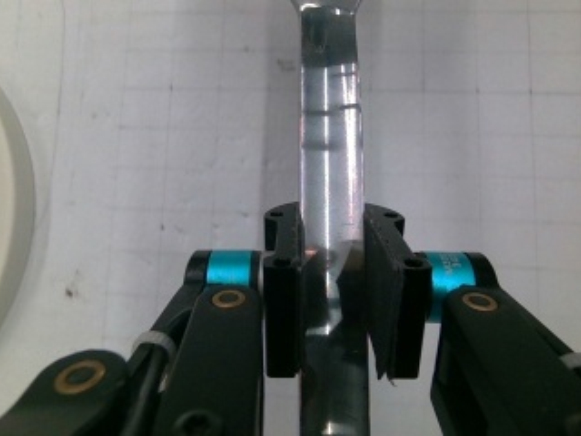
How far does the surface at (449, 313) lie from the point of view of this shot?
0.067 metres
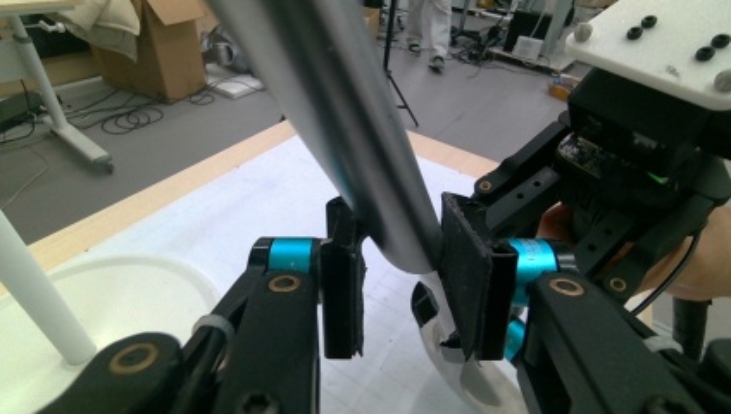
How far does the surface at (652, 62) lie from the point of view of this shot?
0.115 metres
